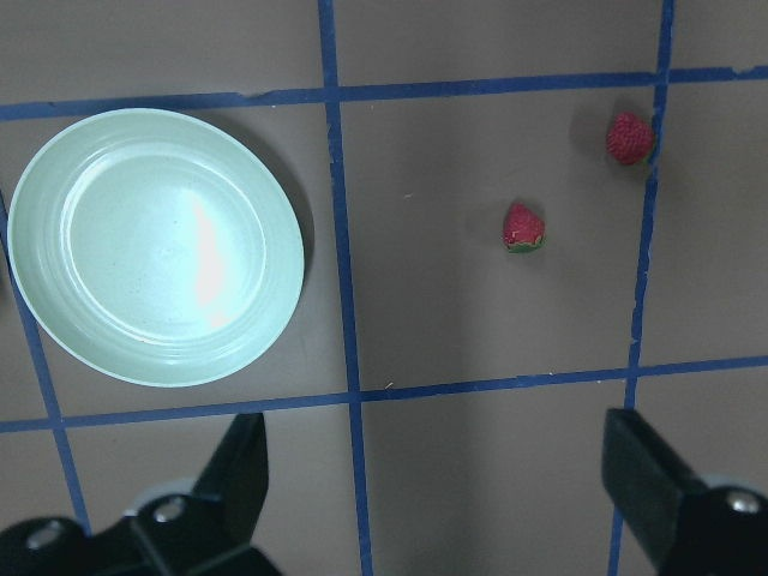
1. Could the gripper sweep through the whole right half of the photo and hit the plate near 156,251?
no
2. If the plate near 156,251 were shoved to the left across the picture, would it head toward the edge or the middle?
the edge
